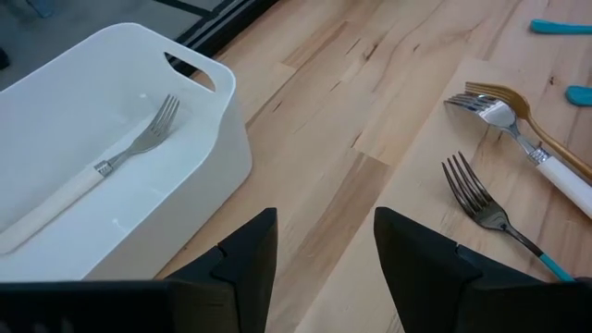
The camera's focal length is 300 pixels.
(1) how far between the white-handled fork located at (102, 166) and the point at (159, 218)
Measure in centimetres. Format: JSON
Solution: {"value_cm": 11.3}
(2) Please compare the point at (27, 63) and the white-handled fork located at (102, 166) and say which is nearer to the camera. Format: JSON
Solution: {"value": "white-handled fork located at (102, 166)"}
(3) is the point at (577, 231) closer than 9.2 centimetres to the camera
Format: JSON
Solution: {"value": false}
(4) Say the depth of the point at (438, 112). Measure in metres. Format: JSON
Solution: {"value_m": 0.249}
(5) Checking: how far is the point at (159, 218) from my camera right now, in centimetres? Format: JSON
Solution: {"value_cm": 17.0}
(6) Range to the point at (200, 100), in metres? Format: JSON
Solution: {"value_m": 0.235}
